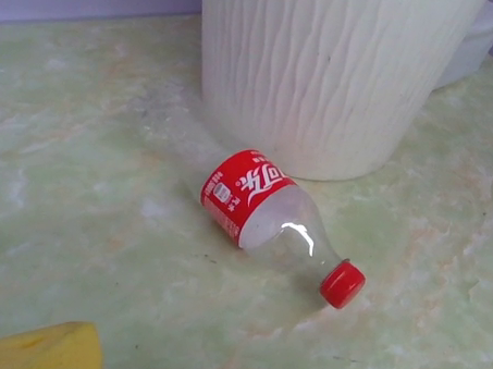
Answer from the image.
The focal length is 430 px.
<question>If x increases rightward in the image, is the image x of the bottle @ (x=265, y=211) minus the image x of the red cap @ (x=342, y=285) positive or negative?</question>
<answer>negative</answer>
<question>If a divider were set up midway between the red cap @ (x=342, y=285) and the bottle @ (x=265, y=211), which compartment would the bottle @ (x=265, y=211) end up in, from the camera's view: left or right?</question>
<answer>left</answer>
